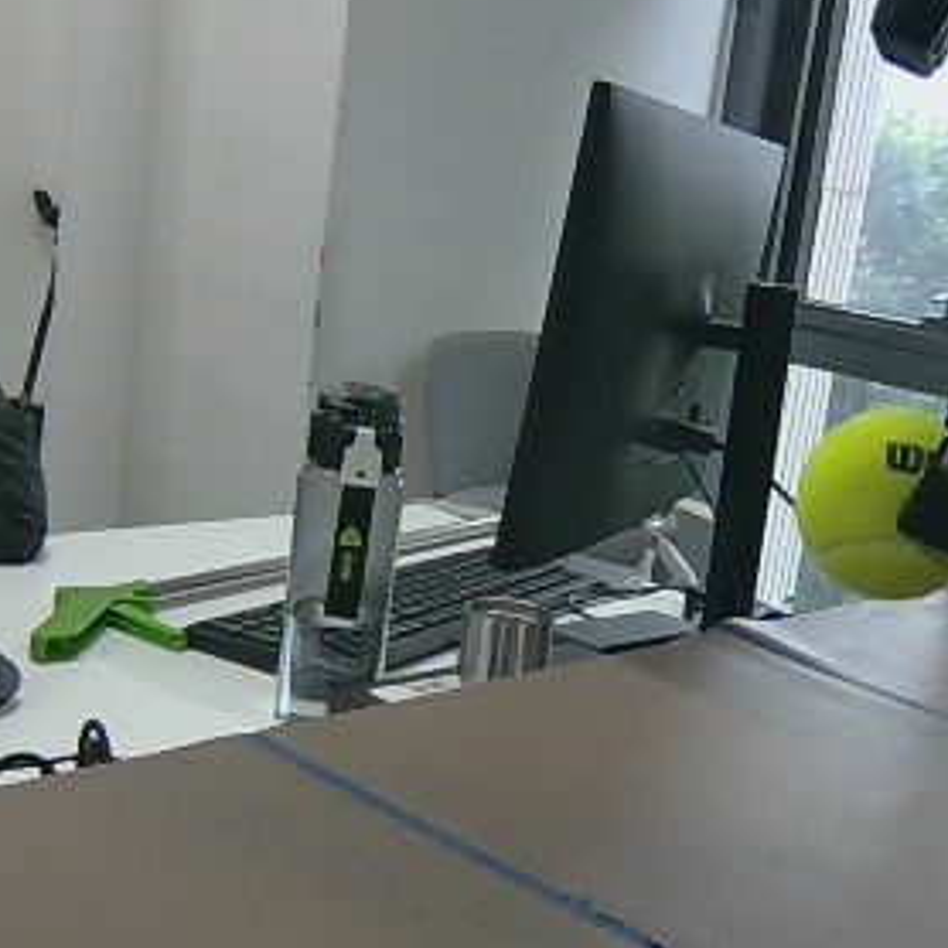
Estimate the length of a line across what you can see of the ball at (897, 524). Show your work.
Physical size ≈ 6.2 cm
Edge pixels: (839, 425), (936, 589)
Size in the image = √((936 - 839)² + (589 - 425)²) = 191 px
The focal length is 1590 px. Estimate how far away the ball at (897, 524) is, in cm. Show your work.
Distance from the camera = focal length × physical size / size in the image = 1590 × 6.2 / 191 = 51.6 cm
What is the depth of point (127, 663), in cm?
115.3
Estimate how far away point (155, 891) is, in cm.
61.0
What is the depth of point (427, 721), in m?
0.841
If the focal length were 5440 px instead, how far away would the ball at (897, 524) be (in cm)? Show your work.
Distance from the camera = focal length × physical size / size in the image = 5440 × 6.2 / 191 = 176.6 cm
